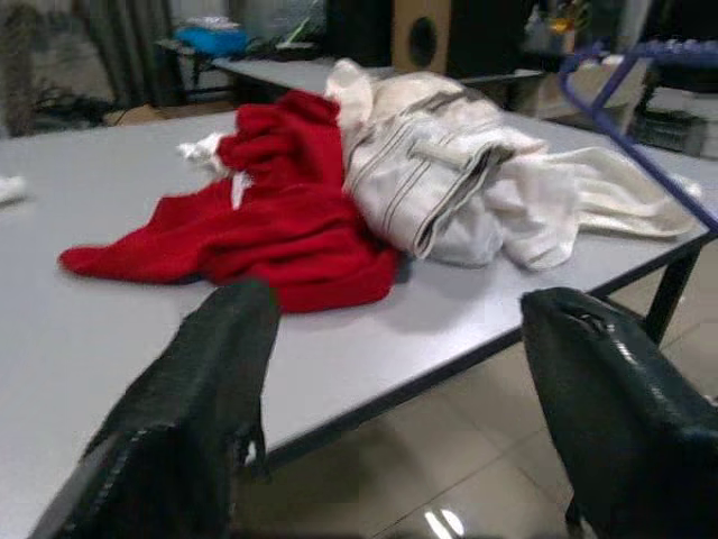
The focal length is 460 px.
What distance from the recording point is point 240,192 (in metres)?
0.442

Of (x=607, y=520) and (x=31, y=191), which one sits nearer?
(x=607, y=520)

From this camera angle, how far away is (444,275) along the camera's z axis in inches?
13.84

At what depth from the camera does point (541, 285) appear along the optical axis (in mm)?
344

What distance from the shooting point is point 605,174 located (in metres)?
0.440

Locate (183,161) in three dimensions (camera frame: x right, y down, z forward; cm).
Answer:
(-23.0, -14.2, 58.6)

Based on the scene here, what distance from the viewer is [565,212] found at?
39.8 centimetres

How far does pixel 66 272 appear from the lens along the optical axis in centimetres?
36.3

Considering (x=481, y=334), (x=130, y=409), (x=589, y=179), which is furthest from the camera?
(x=589, y=179)

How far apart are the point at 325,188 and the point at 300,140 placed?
0.077m

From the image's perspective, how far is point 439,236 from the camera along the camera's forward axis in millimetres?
350

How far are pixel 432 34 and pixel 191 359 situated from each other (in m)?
1.176

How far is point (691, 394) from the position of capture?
6.2cm

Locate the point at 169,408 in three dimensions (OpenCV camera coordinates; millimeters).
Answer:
(-25, 18, 59)

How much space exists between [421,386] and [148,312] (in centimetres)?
19.7

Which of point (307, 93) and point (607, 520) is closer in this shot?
point (607, 520)

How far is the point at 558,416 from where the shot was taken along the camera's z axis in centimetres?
8.3

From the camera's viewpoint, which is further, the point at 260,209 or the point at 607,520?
the point at 260,209

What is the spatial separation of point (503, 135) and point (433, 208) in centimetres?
9.0

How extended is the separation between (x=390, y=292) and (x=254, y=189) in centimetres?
15.4

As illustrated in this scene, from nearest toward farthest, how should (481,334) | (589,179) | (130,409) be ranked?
1. (130,409)
2. (481,334)
3. (589,179)

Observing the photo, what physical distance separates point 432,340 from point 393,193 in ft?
0.368

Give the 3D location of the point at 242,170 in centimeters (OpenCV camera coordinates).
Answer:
(-11.8, -10.0, 44.9)
